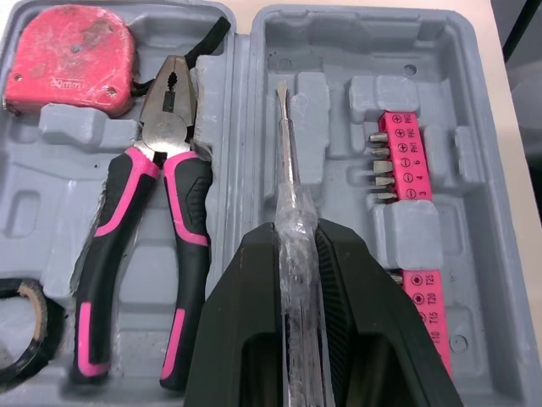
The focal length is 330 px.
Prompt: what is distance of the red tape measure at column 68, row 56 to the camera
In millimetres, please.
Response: 166 mm

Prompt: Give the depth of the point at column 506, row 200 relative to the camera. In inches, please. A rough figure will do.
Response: 6 in

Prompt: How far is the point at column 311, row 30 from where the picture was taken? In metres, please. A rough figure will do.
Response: 0.18 m

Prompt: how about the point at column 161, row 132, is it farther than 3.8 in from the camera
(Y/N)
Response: Y

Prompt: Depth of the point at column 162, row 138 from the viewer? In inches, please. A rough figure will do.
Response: 6 in

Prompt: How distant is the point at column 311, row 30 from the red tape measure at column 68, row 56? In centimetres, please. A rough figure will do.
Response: 13 cm

